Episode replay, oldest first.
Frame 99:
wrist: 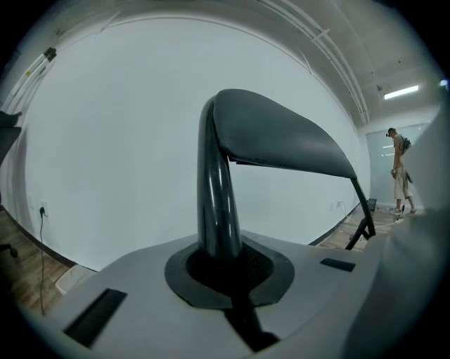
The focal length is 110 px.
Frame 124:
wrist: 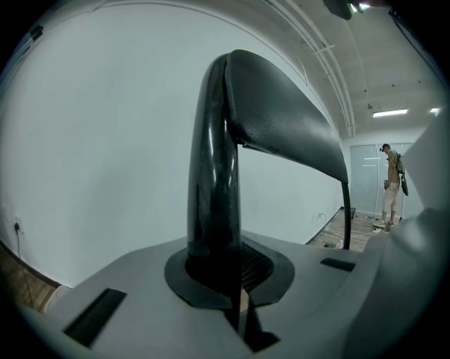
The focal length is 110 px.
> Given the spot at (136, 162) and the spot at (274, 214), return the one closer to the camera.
spot at (136, 162)
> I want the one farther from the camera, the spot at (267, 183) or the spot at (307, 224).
spot at (307, 224)
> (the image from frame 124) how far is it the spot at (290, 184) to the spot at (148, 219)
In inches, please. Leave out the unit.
30.8
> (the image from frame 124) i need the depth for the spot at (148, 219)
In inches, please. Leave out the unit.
12.3
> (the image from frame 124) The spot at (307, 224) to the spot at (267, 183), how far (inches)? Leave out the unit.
29.5
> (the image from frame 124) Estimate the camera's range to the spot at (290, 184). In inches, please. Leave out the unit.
24.9
